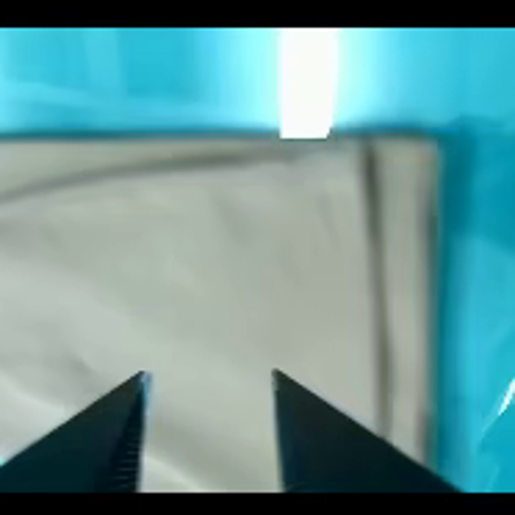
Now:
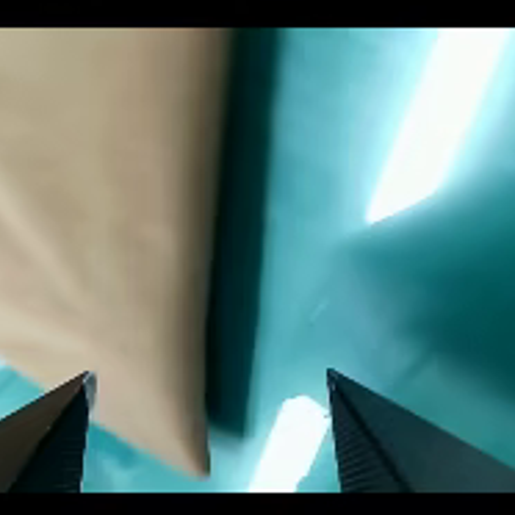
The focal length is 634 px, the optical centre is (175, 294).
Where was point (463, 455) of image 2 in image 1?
on the gripper
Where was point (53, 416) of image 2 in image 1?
on the gripper
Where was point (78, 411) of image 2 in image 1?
on the gripper
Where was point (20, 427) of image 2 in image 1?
on the gripper
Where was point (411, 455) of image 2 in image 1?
on the gripper
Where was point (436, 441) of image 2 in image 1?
on the gripper
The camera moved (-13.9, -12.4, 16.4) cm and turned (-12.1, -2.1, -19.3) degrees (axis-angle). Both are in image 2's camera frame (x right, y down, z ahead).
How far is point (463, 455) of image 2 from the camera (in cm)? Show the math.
In image 1: it moves with the camera, so can't triangulate
Depth ≈ 11.8 cm
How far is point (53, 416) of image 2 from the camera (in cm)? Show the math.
In image 1: it moves with the camera, so can't triangulate
Depth ≈ 13.6 cm
